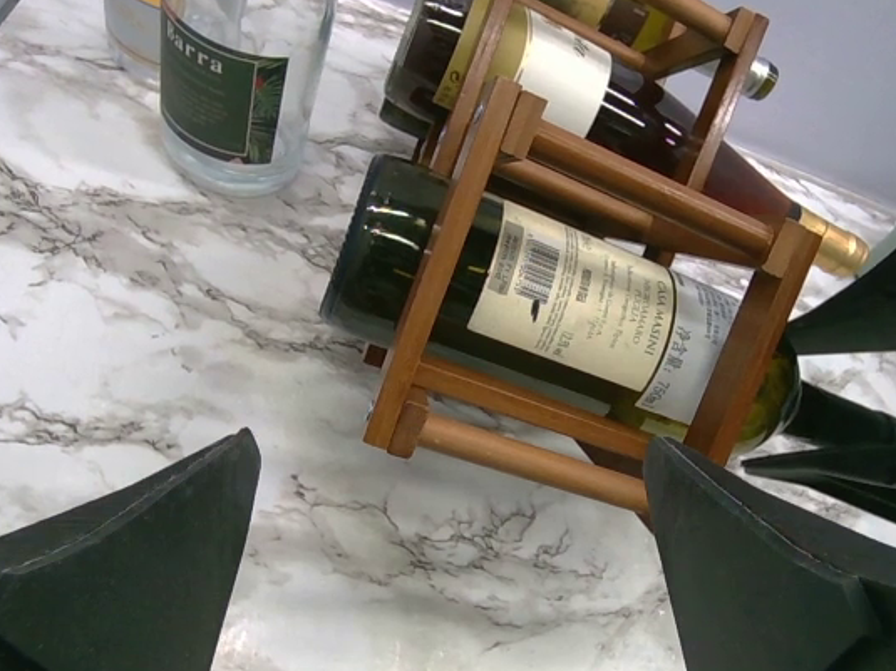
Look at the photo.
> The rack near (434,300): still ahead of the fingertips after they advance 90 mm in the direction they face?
no
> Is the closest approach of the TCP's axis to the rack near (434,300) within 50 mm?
yes
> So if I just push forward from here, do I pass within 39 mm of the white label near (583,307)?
no
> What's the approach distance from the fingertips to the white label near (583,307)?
approx. 98 mm
